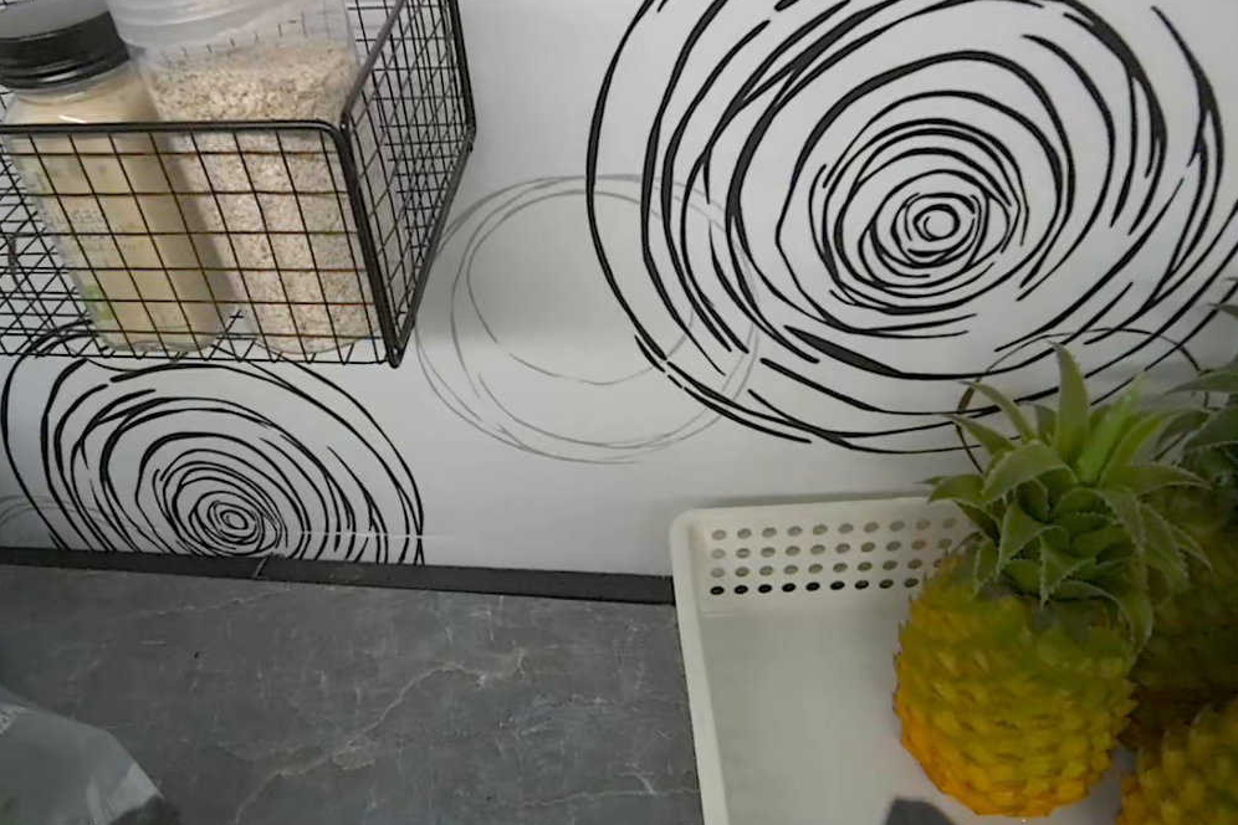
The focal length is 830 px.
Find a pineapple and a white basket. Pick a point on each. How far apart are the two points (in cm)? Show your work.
Pineapple: at (1031, 611), depth ~ 36.2 cm
White basket: at (816, 664), depth ~ 49.3 cm
Difference in the image plane ~ 8.1 cm
Depth difference = 49.3 - 36.2 = 13.1 cm
Total distance = sqrt(difference in the image plane**2 + depth difference**2) = sqrt(8.1**2 + 13.1**2) = 15.4 cm
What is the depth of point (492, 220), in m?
0.454
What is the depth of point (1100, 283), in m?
0.420
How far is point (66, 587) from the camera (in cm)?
61.8
